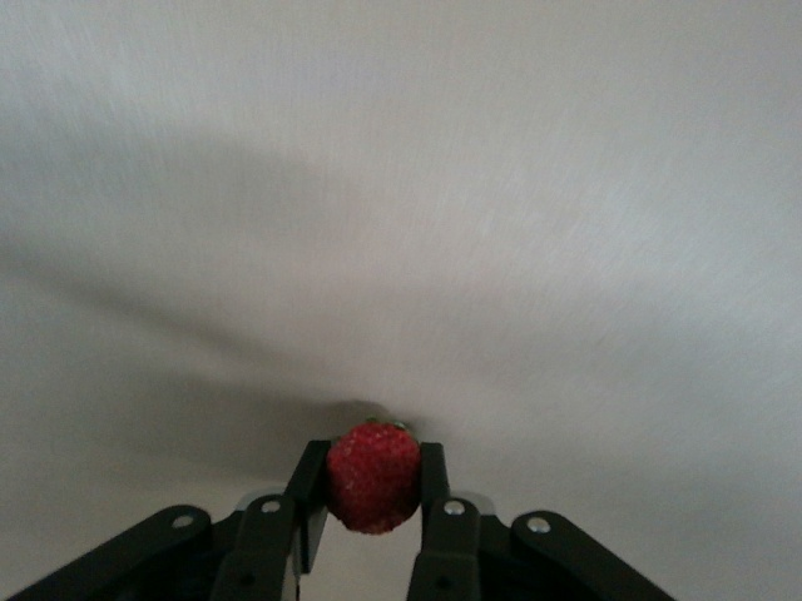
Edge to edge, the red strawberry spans 2.6 centimeters.
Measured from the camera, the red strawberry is 13.7 centimeters away.
